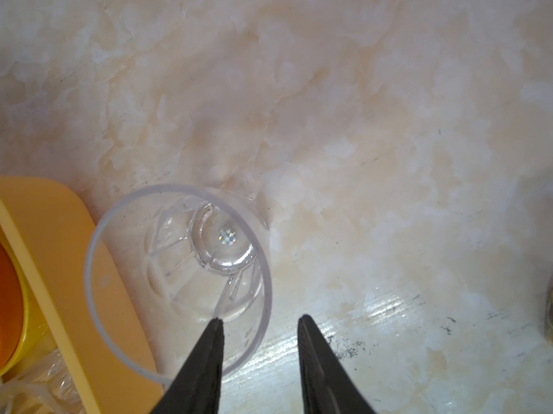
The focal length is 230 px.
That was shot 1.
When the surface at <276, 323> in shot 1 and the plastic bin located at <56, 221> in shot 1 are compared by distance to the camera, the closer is the plastic bin located at <56, 221> in shot 1.
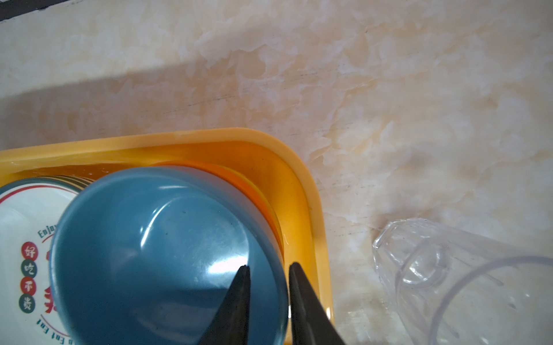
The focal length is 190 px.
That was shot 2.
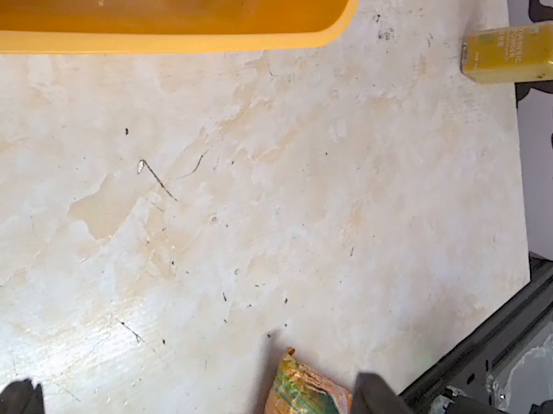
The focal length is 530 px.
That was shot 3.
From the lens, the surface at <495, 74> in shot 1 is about 16 cm away.
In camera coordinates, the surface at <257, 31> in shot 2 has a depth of 18 cm.
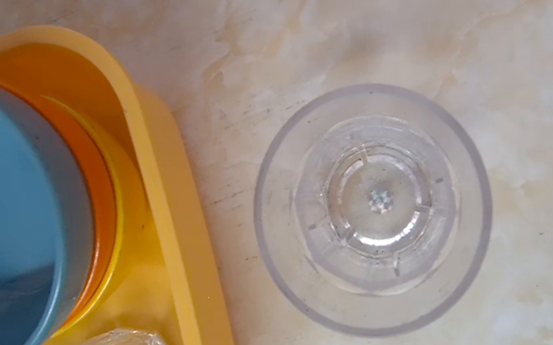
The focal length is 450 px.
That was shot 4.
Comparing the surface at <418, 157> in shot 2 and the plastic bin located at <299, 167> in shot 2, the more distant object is the surface at <418, 157> in shot 2.
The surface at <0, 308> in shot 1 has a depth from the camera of 12 cm.
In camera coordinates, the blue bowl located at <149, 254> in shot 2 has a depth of 13 cm.
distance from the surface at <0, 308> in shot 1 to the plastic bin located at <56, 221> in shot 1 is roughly 5 cm
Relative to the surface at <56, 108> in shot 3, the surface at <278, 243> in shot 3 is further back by 14 cm.
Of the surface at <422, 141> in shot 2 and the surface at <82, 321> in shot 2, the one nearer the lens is the surface at <82, 321> in shot 2.
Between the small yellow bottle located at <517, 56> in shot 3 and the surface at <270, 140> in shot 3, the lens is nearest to the surface at <270, 140> in shot 3.
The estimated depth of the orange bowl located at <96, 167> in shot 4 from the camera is 20 cm.
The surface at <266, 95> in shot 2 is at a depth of 19 cm.
